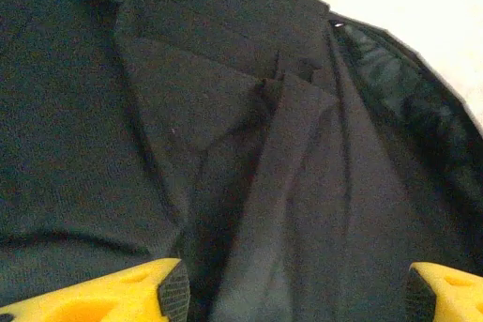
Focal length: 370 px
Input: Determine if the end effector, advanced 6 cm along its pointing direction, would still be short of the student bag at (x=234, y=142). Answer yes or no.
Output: yes
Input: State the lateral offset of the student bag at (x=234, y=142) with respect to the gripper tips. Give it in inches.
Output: 1.3 left
